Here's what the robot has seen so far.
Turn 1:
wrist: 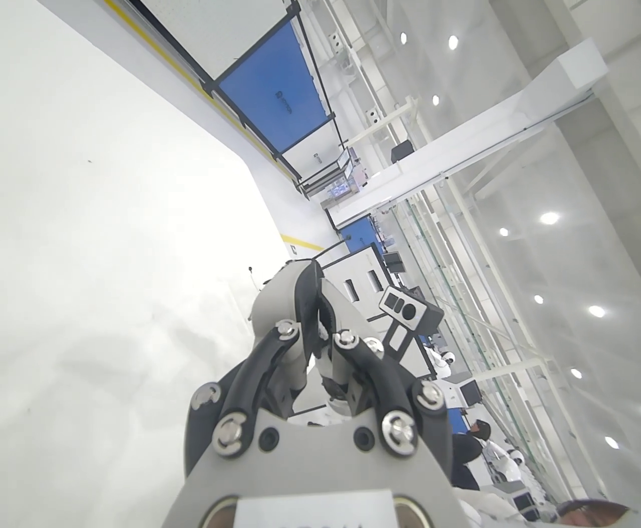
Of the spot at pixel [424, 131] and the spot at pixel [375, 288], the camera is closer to the spot at pixel [375, 288].
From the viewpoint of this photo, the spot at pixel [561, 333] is 3.11 m away.
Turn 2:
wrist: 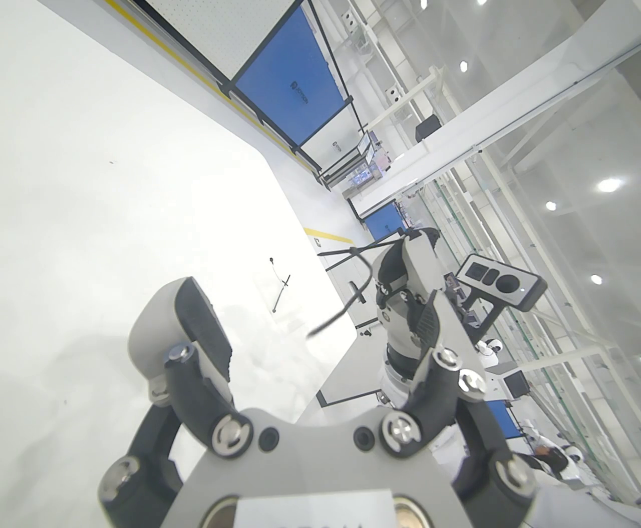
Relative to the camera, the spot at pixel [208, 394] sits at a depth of 0.07 m.
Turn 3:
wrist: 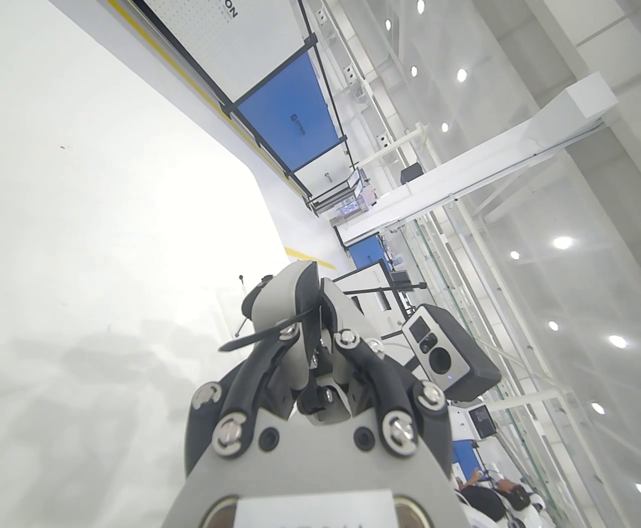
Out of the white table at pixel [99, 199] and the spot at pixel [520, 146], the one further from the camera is the spot at pixel [520, 146].
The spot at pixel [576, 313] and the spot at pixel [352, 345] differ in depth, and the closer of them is the spot at pixel [352, 345].
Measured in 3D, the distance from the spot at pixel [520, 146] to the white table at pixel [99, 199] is 3.61 m.
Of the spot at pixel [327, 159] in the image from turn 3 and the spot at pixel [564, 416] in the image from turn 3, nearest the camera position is the spot at pixel [327, 159] in the image from turn 3.
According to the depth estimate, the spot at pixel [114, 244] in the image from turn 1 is 0.22 m from the camera.
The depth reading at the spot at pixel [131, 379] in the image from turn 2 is 0.17 m.
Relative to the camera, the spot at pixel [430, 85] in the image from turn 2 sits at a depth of 3.49 m.
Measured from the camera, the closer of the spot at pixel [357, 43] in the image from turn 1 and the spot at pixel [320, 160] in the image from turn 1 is the spot at pixel [320, 160] in the image from turn 1.
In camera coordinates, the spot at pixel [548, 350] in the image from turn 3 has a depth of 3.30 m.
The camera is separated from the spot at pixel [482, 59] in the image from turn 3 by 3.03 m.
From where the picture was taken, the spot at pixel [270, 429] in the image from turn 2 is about 0.06 m away.
